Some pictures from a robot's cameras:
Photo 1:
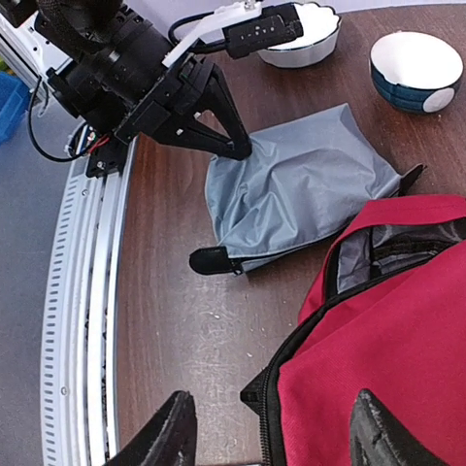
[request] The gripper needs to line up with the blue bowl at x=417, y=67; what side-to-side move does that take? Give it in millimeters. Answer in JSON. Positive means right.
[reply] {"right_mm": 190}
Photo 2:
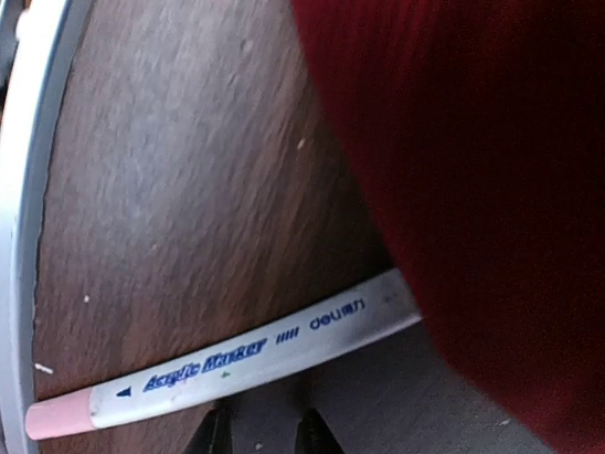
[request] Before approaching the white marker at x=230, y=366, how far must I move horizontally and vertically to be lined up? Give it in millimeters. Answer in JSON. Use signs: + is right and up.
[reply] {"right_mm": -8, "up_mm": 25}
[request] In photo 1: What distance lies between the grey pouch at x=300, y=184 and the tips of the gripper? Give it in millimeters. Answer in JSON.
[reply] {"estimate_mm": 209}
